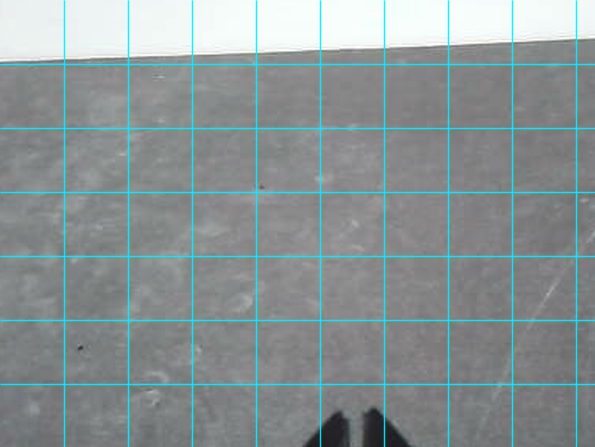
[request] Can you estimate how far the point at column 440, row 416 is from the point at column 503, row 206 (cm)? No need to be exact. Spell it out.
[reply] Eighteen centimetres
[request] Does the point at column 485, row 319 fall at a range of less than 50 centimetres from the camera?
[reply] Yes
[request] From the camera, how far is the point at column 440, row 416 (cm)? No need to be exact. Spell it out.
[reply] Twenty-seven centimetres
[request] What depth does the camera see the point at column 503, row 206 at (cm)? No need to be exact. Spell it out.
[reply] Forty-one centimetres
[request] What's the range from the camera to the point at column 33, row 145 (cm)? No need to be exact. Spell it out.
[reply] Fifty-five centimetres
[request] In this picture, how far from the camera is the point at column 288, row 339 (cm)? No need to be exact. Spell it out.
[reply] Thirty-three centimetres
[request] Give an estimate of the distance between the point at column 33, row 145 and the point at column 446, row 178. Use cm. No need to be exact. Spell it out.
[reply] Thirty-one centimetres
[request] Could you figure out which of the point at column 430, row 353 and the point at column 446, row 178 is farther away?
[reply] The point at column 446, row 178
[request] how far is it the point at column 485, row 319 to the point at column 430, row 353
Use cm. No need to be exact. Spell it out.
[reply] Four centimetres
